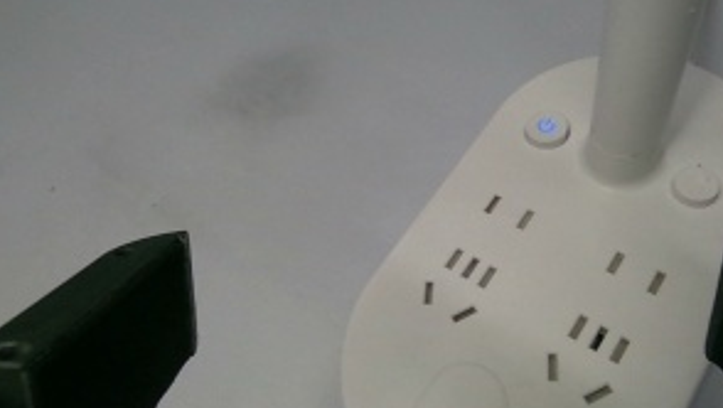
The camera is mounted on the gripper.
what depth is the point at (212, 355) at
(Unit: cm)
approximately 21.8 cm
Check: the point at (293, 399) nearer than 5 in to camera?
no
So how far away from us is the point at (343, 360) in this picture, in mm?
approximately 169 mm
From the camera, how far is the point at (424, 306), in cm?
approximately 17.0 cm
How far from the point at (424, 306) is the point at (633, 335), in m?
approximately 0.062 m
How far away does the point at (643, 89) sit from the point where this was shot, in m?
approximately 0.136 m
